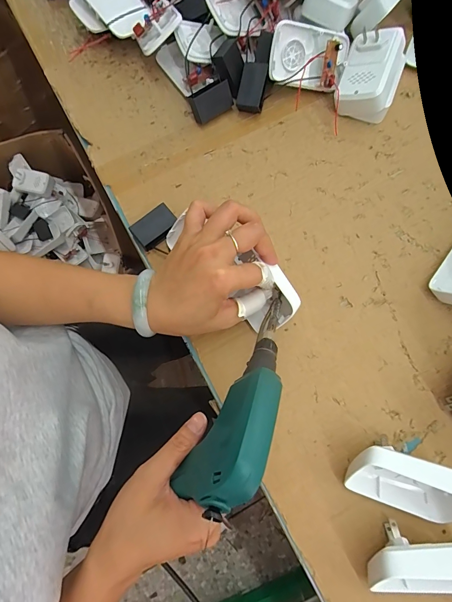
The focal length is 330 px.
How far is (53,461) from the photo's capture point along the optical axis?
0.252m

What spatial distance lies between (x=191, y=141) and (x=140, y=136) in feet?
0.207

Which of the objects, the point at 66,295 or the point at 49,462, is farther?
the point at 66,295

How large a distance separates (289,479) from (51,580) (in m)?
0.203

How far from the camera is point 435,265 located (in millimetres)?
366

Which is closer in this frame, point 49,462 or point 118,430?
point 49,462

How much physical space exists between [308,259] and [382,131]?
0.632 ft

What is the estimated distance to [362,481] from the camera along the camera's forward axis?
31.4 cm

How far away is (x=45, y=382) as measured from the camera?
26.8cm

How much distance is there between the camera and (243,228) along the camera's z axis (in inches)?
10.80

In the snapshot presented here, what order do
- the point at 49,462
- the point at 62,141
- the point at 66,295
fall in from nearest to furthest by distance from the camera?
the point at 49,462
the point at 66,295
the point at 62,141

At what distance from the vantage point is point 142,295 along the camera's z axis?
0.290m

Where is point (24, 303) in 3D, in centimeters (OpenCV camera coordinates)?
(-19.0, 0.2, 31.3)

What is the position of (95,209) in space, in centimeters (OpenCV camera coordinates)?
(-36.3, -25.3, 92.1)

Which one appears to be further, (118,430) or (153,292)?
(118,430)

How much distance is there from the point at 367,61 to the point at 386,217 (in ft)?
0.589

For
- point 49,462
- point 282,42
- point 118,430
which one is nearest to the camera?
point 49,462

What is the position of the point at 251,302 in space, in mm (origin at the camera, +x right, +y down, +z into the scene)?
(24, 1, 310)

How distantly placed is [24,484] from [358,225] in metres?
0.390

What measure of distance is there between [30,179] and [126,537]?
85.5 centimetres

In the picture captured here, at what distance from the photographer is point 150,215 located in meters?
0.364

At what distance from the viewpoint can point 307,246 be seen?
14.71 inches

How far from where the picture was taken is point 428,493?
314 millimetres
